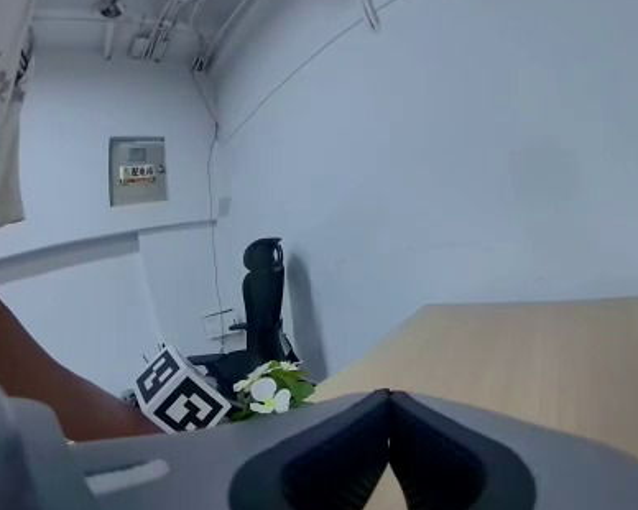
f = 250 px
The depth of point <250, 89> exceeds that of point <387, 50> by 799mm.
Point <508, 341> is at a depth of 420mm.
Relative to the camera, point <336, 341> sits at a depth of 1384mm.
The distance from point <336, 341> to point <250, 89> is 1800mm.
Relative to the camera, point <319, 194> sits at a depth of 1282mm.
The camera is separated from point <397, 163> by 932mm.
From where the picture was taken, point <601, 194> is about 415mm away.
